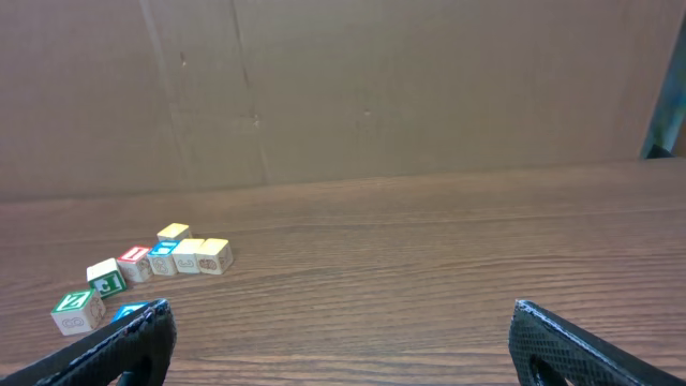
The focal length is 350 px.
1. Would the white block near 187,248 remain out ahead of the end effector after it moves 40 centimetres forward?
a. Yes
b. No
b
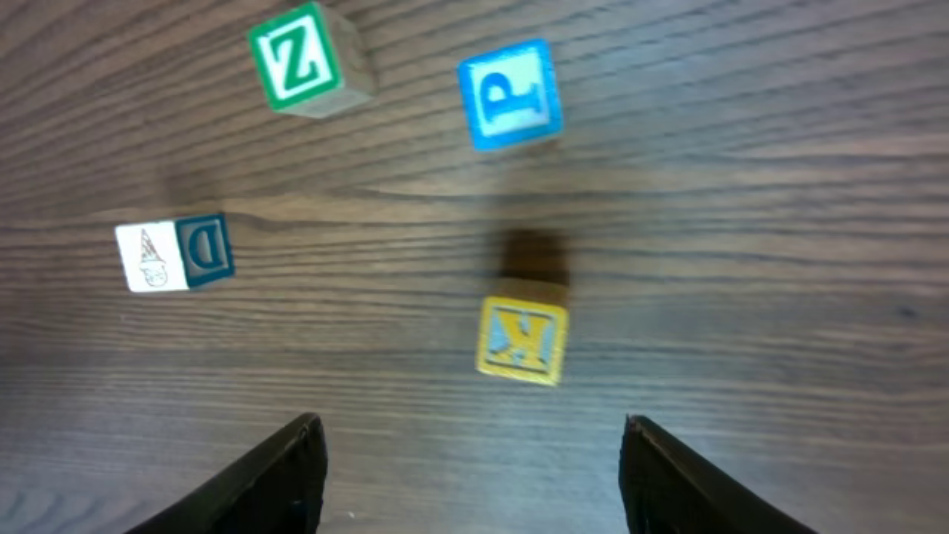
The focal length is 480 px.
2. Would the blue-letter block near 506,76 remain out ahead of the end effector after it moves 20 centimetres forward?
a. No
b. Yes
a
